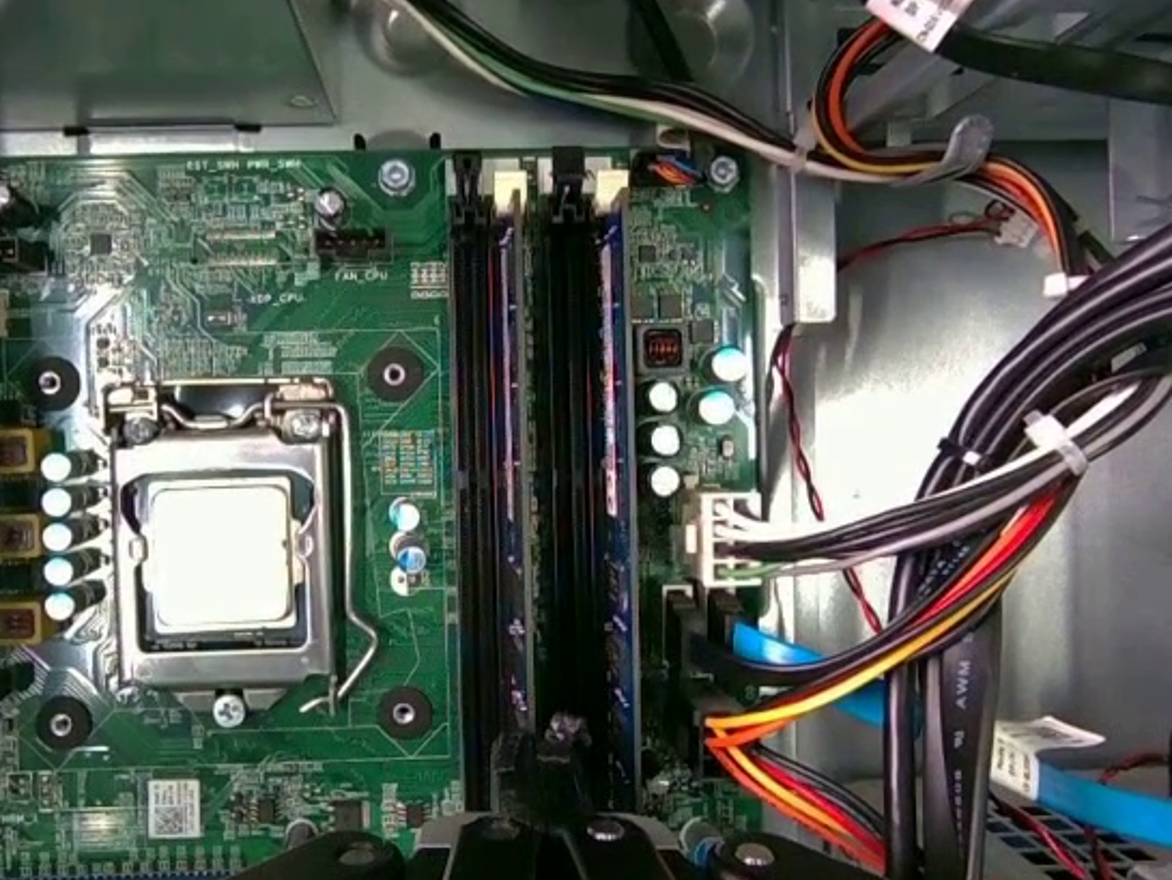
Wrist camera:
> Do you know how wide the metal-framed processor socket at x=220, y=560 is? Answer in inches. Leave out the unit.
1.9
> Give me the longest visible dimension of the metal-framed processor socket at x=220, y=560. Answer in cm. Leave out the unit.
6.7
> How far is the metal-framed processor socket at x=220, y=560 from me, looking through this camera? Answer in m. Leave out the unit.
0.182
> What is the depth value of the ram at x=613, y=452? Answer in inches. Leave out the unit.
6.8
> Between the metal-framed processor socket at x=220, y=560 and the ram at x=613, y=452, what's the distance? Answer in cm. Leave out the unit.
8.6
